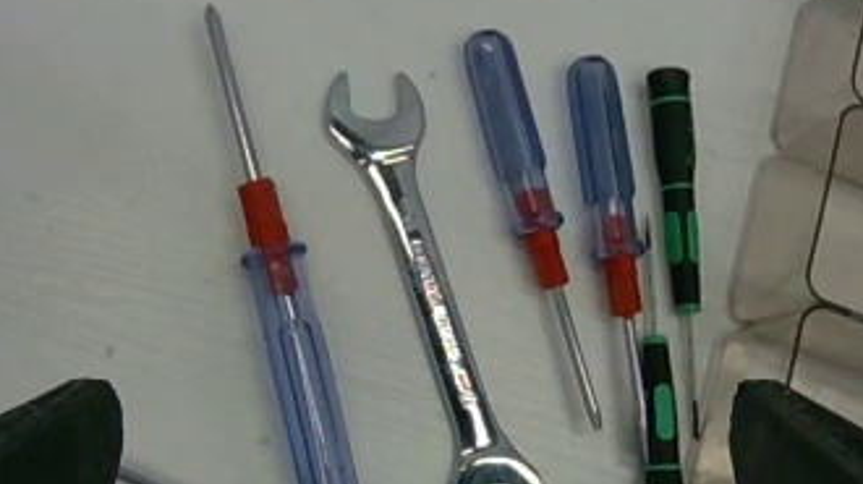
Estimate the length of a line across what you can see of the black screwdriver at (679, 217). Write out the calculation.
Real span ≈ 14.4 cm
Edges: (666, 68), (698, 433)
Apparent span = √((698 − 666)² + (433 − 68)²) = 366 px
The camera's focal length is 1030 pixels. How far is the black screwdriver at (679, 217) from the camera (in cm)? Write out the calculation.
Depth = focal length × real span / apparent span = 1030 × 14.4 / 366 = 40.5 cm
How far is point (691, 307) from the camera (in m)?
0.393
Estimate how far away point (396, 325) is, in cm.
37.3
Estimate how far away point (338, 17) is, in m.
0.393
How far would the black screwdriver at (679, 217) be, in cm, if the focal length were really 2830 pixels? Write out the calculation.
Depth = focal length × real span / apparent span = 2830 × 14.4 / 366 = 111.3 cm
